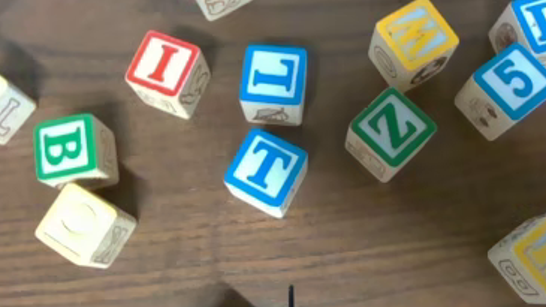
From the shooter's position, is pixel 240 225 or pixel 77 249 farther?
pixel 240 225

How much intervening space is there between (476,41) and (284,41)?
0.343 feet

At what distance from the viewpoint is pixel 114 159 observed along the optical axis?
0.257m

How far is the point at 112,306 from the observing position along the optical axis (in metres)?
0.240

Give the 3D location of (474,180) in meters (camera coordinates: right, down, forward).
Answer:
(0.103, 0.014, 0.248)

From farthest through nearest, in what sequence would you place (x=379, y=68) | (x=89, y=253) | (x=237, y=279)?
(x=379, y=68) → (x=237, y=279) → (x=89, y=253)

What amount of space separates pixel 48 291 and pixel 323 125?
0.167 meters

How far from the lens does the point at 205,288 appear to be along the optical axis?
9.45 inches

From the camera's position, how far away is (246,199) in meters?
0.243

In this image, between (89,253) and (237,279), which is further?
(237,279)

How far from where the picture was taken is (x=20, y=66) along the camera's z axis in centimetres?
28.2

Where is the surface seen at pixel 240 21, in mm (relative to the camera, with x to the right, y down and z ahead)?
(-19, -75, 282)

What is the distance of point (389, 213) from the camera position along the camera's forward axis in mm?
245

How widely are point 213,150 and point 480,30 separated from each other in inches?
6.32

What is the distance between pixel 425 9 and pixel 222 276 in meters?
0.165

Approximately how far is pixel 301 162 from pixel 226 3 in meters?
0.107

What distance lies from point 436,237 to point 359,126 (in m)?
0.069

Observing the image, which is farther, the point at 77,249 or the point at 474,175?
the point at 474,175

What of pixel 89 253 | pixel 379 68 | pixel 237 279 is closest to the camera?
pixel 89 253

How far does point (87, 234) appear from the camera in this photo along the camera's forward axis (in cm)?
22.0

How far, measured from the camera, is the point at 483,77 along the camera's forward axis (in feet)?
0.755

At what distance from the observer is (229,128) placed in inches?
10.38

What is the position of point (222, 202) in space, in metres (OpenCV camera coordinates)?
(-0.027, 0.026, 0.252)
